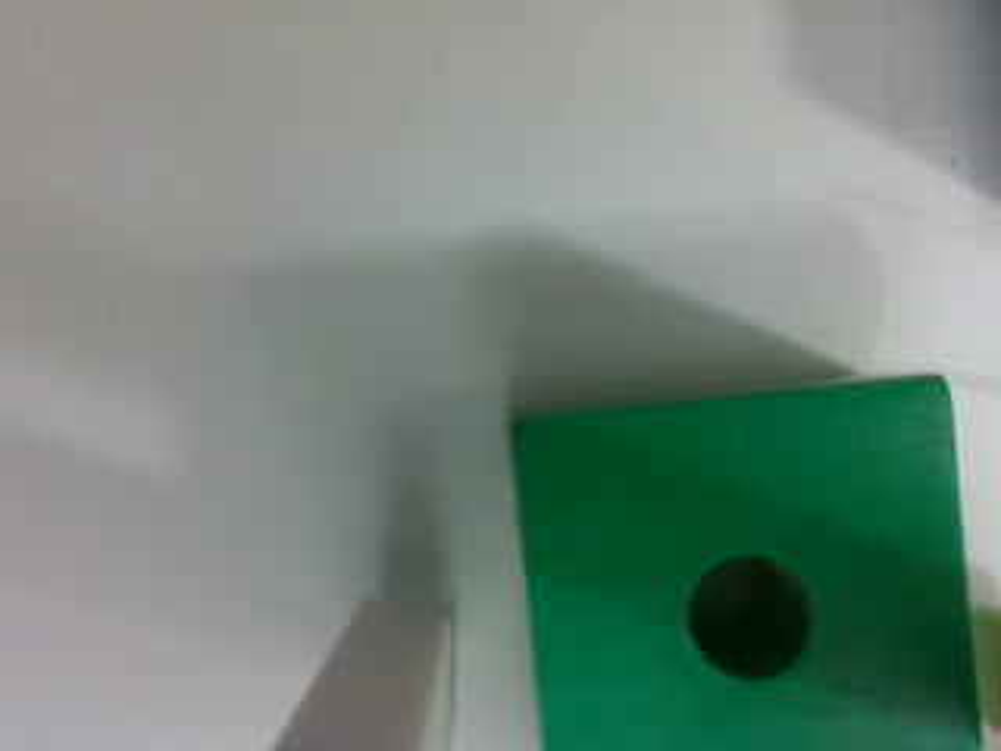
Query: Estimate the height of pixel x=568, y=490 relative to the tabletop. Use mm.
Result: Approximately 30 millimeters.
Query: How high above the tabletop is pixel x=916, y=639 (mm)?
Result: Approximately 30 millimeters.
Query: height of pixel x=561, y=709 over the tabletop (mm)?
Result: Approximately 29 millimeters.
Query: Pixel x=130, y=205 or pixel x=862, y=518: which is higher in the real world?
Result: Pixel x=862, y=518.
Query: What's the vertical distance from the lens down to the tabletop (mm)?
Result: Approximately 159 millimeters.
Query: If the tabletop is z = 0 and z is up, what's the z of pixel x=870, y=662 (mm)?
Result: Approximately 30 millimeters.
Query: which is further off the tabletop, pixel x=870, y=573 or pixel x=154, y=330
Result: Pixel x=870, y=573.
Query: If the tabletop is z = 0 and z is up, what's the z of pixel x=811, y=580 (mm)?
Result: Approximately 30 millimeters.
